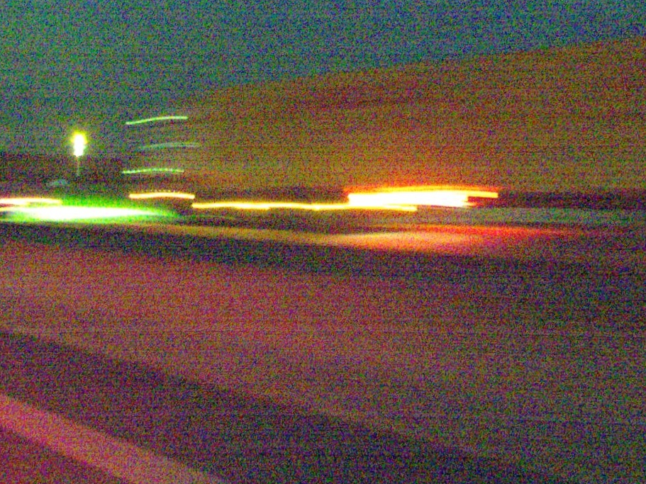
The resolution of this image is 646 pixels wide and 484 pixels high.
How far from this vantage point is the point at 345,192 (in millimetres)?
19090

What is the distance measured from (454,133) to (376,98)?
2.22m

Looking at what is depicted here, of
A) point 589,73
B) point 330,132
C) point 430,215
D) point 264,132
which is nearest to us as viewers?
point 589,73

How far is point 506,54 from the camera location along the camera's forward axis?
15383mm

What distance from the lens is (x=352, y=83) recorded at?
58.0 ft

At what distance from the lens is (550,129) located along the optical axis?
1748 cm

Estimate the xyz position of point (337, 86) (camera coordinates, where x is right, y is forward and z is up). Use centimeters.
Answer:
(37, 1790, 387)

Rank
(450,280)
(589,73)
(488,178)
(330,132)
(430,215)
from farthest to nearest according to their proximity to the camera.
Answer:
(330,132) > (430,215) > (488,178) > (589,73) > (450,280)

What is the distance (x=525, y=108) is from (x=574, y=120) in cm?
165

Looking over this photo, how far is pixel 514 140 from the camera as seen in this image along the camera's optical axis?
617 inches

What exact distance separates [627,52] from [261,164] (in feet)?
31.1

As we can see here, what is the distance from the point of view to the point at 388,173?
17308mm

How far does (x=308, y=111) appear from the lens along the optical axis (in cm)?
1849

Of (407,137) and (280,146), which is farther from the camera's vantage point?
(280,146)

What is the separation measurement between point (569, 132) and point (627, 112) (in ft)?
3.71

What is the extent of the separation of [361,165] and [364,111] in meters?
1.30

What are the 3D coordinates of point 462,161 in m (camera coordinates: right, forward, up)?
(3.09, 16.21, 1.77)

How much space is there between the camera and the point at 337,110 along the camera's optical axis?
58.9ft

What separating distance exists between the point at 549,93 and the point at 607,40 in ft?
4.69

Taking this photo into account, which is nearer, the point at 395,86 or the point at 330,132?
the point at 395,86

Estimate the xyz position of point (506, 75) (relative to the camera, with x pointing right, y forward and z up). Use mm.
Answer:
(3914, 15426, 3492)

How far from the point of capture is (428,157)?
16657mm

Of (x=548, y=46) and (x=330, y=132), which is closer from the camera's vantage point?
(x=548, y=46)
